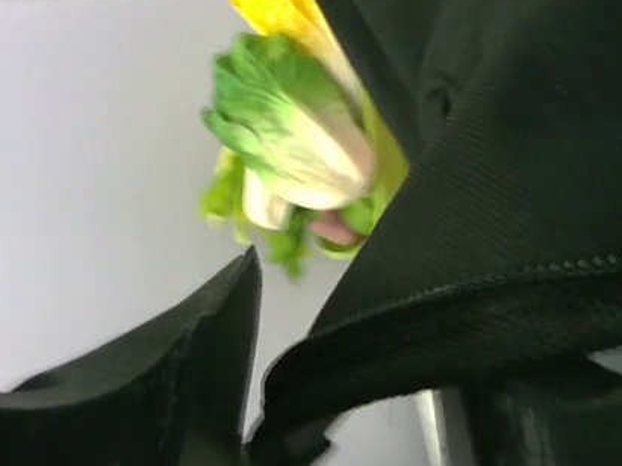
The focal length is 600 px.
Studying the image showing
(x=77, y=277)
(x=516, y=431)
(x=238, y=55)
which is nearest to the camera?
(x=516, y=431)

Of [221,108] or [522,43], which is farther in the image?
[221,108]

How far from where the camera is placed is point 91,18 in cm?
77.9

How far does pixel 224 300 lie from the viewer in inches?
4.47

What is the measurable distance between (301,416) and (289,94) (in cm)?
43.8

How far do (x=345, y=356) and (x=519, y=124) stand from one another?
0.148 ft

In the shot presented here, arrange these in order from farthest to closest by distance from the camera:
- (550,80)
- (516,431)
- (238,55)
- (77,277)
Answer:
(77,277) > (238,55) > (550,80) > (516,431)

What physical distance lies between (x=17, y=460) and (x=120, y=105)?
2.510 ft

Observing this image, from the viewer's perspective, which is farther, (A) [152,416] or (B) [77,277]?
(B) [77,277]

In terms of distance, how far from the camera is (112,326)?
715 millimetres

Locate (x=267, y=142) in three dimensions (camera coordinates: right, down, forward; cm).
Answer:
(-3.8, -7.9, 52.0)

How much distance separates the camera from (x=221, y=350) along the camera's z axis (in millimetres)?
111

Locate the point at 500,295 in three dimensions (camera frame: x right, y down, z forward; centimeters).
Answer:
(2.6, 0.9, 8.2)

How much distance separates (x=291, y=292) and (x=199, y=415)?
66.0cm

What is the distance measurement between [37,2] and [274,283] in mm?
471

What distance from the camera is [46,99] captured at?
0.748m

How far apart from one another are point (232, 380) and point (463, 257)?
57 mm

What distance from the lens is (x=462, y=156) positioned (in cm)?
9.1

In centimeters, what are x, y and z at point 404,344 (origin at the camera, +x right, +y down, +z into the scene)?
(1.4, 1.6, 8.9)

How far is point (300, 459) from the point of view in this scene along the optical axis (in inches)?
6.07

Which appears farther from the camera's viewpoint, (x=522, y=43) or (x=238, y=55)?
(x=238, y=55)

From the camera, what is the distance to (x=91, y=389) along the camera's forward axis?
0.074 metres

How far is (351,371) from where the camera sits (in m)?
0.095
